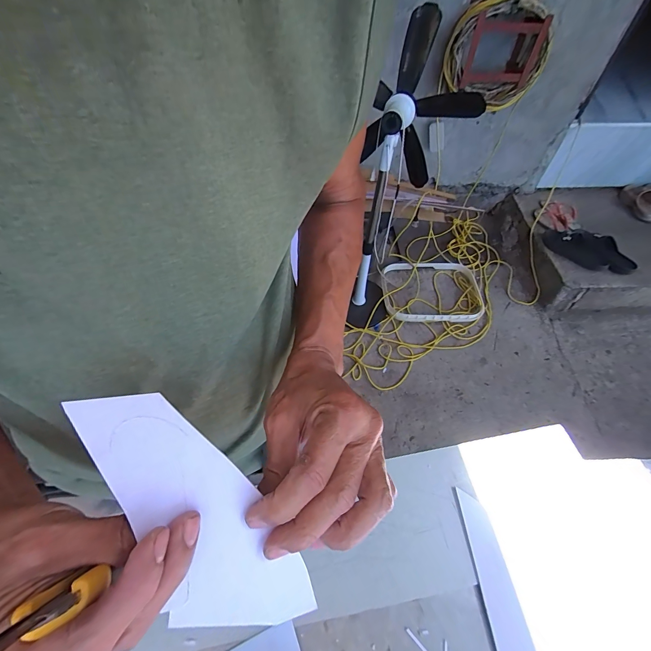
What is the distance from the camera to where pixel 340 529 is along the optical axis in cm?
19.3

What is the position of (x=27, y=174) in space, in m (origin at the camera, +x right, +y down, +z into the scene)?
(-0.122, -0.062, 0.133)

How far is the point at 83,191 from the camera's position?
5.84 inches

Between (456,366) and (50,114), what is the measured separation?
139.5cm

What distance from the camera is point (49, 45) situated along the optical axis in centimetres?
11.5

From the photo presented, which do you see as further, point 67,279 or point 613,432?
point 613,432

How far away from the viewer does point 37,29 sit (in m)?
0.11

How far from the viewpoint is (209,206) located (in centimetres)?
18.0

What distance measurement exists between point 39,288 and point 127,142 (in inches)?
3.59

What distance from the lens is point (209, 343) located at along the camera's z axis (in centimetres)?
23.7

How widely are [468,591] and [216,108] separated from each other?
48.0cm

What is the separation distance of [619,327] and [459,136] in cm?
110.1

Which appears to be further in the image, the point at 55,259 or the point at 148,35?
the point at 55,259

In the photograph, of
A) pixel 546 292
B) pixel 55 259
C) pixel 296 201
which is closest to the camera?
pixel 55 259

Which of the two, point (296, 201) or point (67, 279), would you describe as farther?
point (296, 201)

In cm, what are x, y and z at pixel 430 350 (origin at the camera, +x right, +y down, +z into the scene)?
(43.8, 10.5, 134.8)

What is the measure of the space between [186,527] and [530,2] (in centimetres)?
159.0

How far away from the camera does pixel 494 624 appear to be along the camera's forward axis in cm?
33.1

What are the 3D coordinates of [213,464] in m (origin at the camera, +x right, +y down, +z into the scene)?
(-0.067, 0.084, 0.195)

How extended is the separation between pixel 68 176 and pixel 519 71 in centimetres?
151.7

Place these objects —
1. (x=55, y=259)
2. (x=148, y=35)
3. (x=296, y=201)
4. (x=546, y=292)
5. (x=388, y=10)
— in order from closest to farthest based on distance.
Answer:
1. (x=148, y=35)
2. (x=55, y=259)
3. (x=388, y=10)
4. (x=296, y=201)
5. (x=546, y=292)

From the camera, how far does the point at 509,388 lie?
1.27 meters

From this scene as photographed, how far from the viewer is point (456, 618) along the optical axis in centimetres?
33.5
